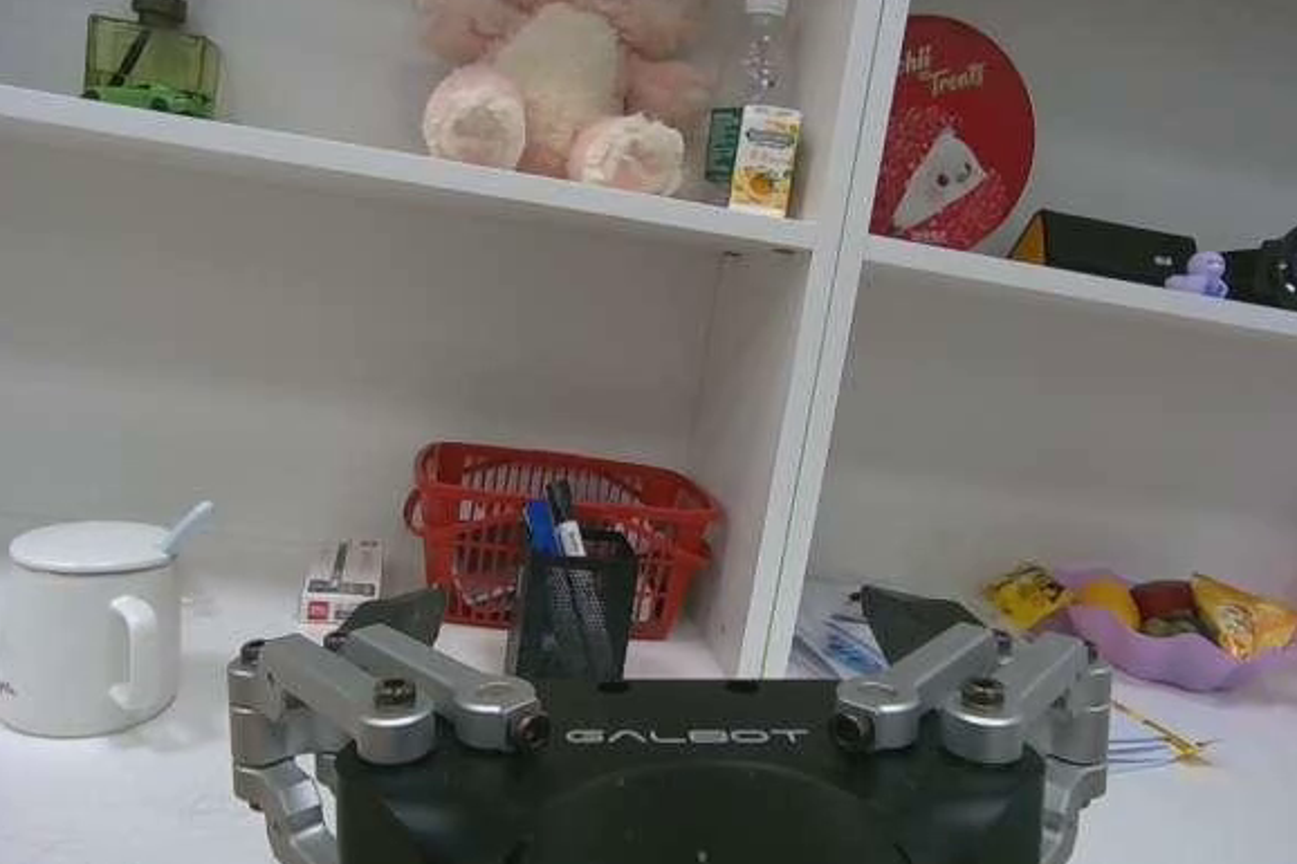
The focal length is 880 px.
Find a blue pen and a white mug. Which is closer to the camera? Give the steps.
Blue pen: pixel (544, 524), depth ≈ 59.1 cm
White mug: pixel (86, 622), depth ≈ 45.7 cm
Compare the depths: 45.7 < 59.1
Closer: white mug
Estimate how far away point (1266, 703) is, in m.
0.796
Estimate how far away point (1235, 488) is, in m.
0.979
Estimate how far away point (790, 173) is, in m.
0.631
